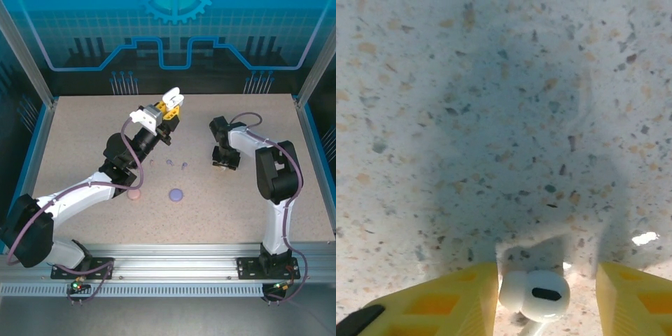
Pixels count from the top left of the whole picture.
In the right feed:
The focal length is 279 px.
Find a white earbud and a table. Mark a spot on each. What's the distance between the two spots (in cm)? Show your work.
White earbud: at (534, 295), depth ~ 8.2 cm
Table: at (527, 106), depth ~ 7.8 cm
Gap in the image plane ~ 5.5 cm
Depth gap = 8.2 - 7.8 = 0.4 cm
Straight-line distance = sqrt(gap in the image plane**2 + depth gap**2) = sqrt(5.5**2 + 0.4**2) = 5.5 cm
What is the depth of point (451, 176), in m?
0.083
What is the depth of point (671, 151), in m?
0.084
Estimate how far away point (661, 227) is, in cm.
9.2
